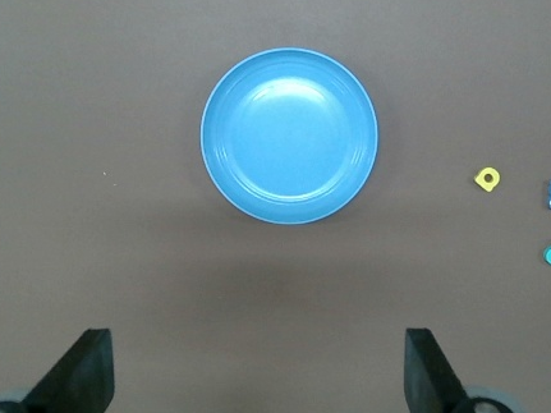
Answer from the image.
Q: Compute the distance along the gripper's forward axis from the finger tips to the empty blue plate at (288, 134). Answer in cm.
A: 41.3 cm
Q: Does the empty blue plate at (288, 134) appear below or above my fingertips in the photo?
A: above
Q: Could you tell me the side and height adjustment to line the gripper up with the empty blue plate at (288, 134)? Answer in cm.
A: right 0.6 cm, up 4.7 cm
